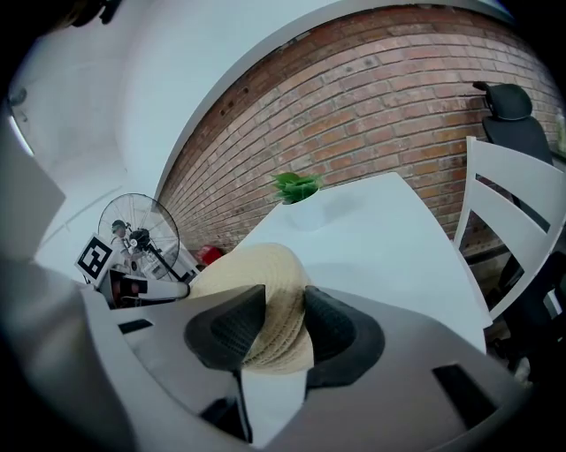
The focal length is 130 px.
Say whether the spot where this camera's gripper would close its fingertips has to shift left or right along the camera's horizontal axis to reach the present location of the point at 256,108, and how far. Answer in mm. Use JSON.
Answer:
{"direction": "left", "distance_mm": 126}

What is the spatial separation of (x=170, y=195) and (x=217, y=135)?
1219 mm

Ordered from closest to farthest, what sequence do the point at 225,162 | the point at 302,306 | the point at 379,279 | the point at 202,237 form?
the point at 302,306 → the point at 379,279 → the point at 225,162 → the point at 202,237

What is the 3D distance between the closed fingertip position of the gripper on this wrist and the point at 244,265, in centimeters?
5.9

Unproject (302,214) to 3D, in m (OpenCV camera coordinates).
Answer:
(0.047, -0.021, 0.333)

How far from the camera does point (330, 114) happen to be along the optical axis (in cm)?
44.0

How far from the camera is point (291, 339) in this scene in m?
0.089

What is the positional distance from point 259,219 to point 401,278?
86.1 cm

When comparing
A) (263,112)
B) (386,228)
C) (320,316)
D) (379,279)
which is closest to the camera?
(320,316)

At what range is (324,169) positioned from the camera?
0.582m

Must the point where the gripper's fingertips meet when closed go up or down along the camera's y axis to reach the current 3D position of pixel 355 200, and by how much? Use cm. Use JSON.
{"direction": "up", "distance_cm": 12.4}

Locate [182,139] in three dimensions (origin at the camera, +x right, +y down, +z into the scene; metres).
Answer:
(-0.688, -0.571, 0.686)

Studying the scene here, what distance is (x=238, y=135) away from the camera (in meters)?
0.643

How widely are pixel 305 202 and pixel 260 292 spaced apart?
0.807ft

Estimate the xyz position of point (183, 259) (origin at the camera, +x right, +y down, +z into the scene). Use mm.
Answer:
(-1833, 673, 2053)

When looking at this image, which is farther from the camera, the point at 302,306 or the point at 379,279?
the point at 379,279

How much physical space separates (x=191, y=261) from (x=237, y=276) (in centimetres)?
270.5

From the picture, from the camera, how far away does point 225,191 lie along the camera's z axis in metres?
0.916

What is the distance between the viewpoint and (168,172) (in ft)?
3.359

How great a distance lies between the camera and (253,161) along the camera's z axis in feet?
2.302

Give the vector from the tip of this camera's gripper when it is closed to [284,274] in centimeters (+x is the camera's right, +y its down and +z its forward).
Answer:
(0.7, -0.6, 0.9)

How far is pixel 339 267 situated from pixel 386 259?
0.083 meters

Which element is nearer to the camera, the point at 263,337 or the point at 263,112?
the point at 263,337

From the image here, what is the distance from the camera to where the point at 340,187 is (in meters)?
0.549

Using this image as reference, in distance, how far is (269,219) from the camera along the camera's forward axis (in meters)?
0.612

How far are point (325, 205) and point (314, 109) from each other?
410 mm

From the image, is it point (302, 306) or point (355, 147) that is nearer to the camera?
point (302, 306)
